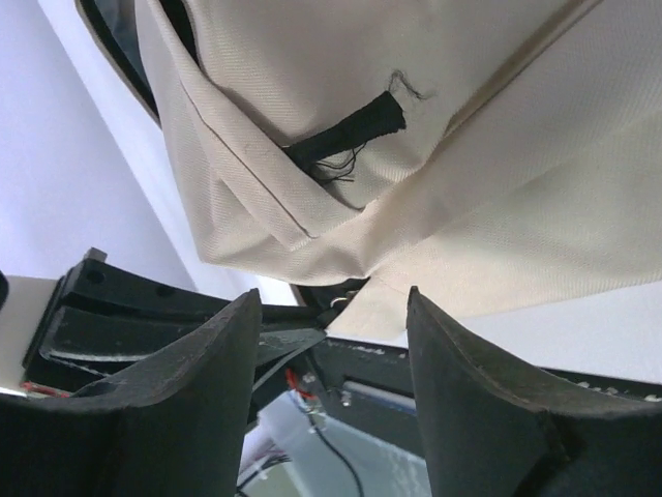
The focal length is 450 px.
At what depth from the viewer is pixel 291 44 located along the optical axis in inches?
6.14

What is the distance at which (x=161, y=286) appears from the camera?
0.229 meters

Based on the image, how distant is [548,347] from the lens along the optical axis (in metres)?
0.241

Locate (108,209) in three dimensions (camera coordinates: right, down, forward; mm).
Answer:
(-386, -67, 776)

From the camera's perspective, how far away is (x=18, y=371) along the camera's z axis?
198 millimetres

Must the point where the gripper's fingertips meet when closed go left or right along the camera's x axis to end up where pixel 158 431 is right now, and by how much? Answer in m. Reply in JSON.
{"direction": "left", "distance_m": 0.026}

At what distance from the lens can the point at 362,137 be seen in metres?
0.158

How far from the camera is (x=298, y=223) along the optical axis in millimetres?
177

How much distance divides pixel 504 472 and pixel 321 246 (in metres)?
0.144

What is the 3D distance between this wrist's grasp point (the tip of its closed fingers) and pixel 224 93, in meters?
0.088

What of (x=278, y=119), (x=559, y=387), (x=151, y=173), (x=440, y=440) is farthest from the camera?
(x=151, y=173)

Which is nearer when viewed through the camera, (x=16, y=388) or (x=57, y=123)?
(x=16, y=388)

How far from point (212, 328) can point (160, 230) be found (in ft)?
2.513

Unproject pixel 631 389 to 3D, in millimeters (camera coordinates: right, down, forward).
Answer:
(147, 69, 213)

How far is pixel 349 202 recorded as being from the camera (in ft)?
0.572

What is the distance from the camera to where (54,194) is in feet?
2.420

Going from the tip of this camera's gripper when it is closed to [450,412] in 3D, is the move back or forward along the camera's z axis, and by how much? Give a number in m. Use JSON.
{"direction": "back", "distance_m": 0.055}

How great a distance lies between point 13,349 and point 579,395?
8.95 inches

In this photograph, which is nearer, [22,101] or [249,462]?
[22,101]

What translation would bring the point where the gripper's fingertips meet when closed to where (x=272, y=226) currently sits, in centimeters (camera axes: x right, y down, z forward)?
(-2.5, -2.6, 3.4)

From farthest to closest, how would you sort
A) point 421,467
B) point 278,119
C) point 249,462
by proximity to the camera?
point 249,462, point 421,467, point 278,119

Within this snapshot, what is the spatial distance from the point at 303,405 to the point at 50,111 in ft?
2.071

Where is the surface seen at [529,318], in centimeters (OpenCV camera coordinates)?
(10.9, 3.8, 24.2)

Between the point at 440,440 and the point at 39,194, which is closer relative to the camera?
the point at 440,440

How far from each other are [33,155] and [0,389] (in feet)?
2.191

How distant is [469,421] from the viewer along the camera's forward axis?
0.268 ft

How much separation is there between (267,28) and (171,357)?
11.8 cm
